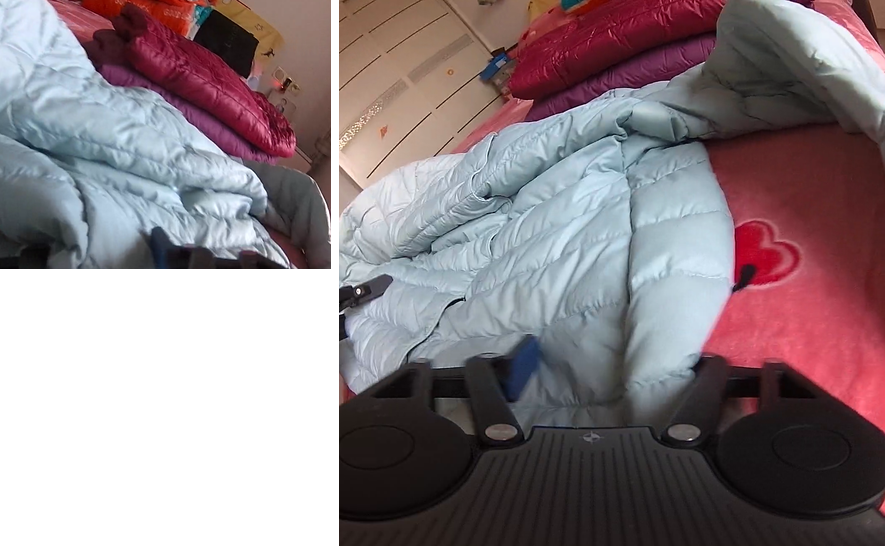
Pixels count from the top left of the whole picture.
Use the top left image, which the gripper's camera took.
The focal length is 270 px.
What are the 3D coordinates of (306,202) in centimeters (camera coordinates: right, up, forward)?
(23.6, -10.1, 39.8)

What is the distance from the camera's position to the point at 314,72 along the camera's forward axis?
5.701ft

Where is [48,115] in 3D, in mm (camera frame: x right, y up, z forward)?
(-77, 14, 171)

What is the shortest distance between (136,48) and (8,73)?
267 millimetres

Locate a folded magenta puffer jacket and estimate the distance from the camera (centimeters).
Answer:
(208, 79), 47.6 centimeters

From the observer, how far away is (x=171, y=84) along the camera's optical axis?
0.46 m

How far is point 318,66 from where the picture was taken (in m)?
1.72

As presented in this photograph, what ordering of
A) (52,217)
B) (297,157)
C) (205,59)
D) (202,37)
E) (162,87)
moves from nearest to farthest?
1. (52,217)
2. (162,87)
3. (205,59)
4. (202,37)
5. (297,157)

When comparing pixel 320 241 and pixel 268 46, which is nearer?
pixel 320 241

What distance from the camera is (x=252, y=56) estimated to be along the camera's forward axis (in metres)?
1.45

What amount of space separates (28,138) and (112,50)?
13.01 inches

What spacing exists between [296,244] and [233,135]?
0.813 feet

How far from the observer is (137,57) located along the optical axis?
0.42 metres

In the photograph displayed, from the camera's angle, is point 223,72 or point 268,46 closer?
point 223,72

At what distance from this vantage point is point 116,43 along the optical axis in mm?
480

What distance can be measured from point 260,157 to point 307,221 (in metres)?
0.23

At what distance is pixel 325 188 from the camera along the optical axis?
1592 mm

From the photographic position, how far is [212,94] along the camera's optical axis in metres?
0.48
